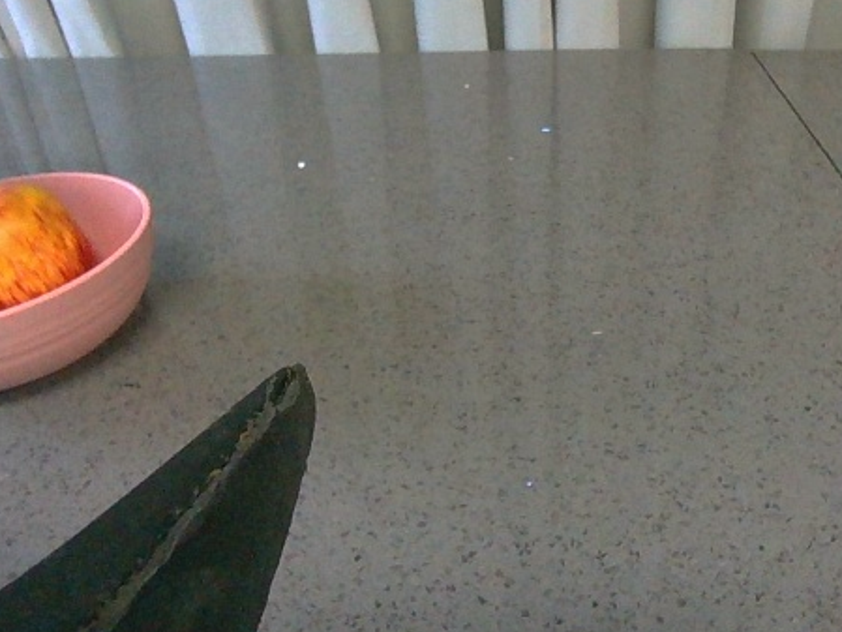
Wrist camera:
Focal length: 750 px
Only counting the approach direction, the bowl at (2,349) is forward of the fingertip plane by 0.15 m.
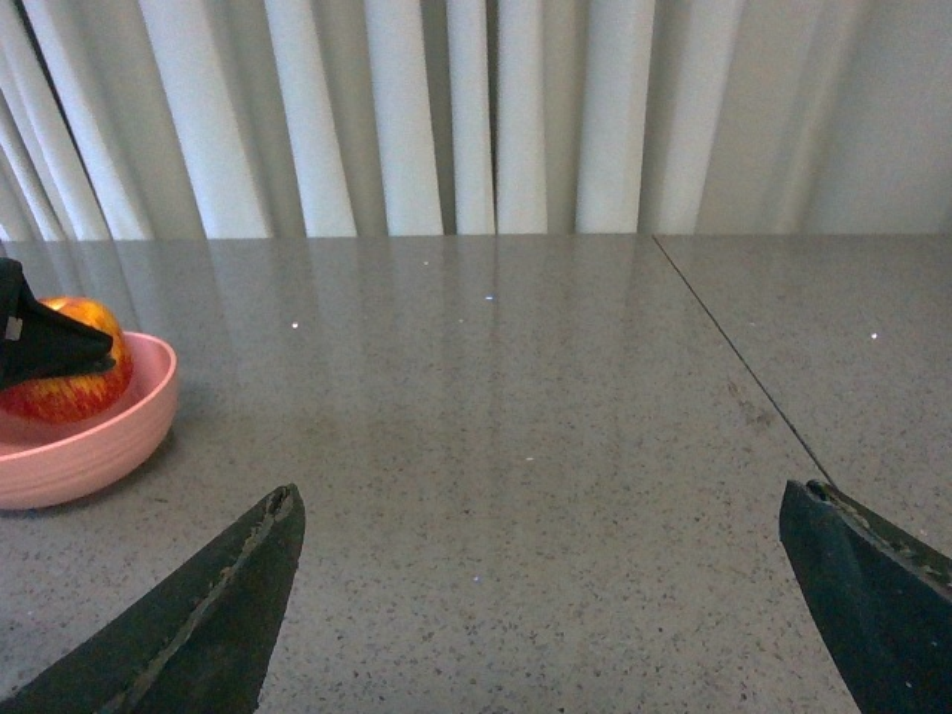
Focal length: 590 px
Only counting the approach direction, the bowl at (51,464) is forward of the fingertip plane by 0.15 m.
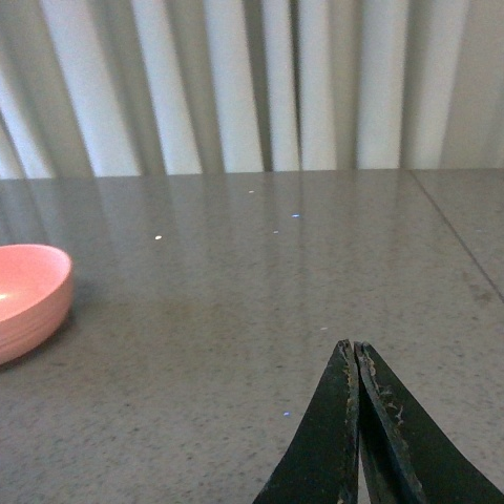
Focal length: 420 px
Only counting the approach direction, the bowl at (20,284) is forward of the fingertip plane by 0.25 m.
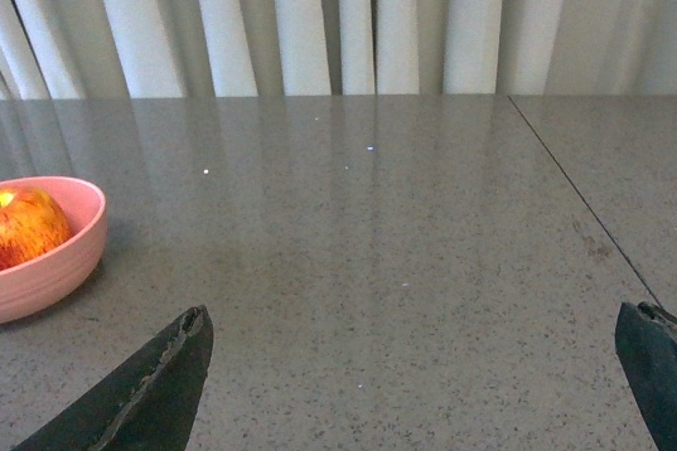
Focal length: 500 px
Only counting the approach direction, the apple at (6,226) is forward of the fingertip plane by 0.20 m.
